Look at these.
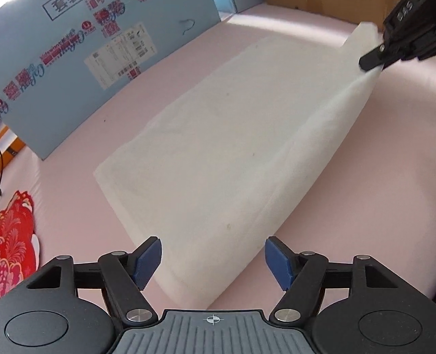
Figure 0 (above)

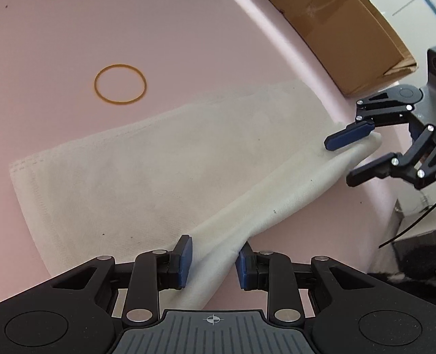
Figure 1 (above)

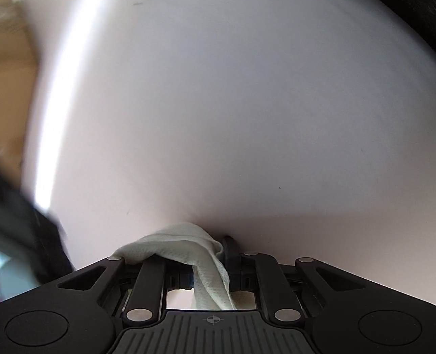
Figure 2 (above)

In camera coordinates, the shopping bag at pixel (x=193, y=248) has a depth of 4 inches.
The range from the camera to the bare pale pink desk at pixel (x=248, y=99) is 5 inches.
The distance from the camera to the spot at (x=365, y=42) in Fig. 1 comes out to 12 inches.
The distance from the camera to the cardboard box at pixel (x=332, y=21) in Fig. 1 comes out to 13 inches.
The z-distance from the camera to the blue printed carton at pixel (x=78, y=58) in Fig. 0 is 14 inches.
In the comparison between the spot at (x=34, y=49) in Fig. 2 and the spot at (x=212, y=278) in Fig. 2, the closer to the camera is the spot at (x=212, y=278) in Fig. 2.
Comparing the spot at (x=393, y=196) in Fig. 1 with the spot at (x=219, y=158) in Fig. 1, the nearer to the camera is the spot at (x=219, y=158) in Fig. 1.
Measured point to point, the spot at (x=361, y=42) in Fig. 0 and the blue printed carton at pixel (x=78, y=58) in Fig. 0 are 17 inches apart.
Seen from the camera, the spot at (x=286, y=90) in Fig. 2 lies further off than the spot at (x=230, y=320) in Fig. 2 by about 2 inches.
